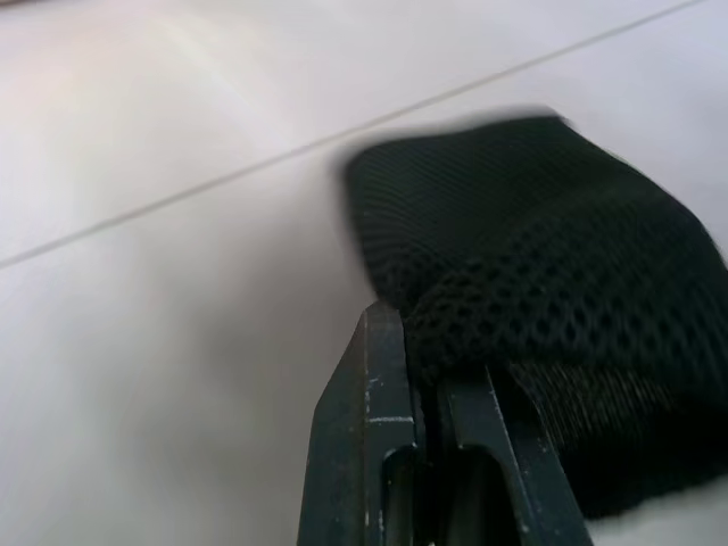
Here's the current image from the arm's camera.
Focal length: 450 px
camera depth of pixel x=394, y=113 (cm) = 20.6
farther one between pixel x=211, y=192 and pixel x=444, y=419 = pixel x=211, y=192
pixel x=199, y=272-pixel x=254, y=172 closer to camera = pixel x=199, y=272
pixel x=622, y=299 distance from lens (cm) = 6.8
camera depth of pixel x=258, y=197 (cm) = 17.6
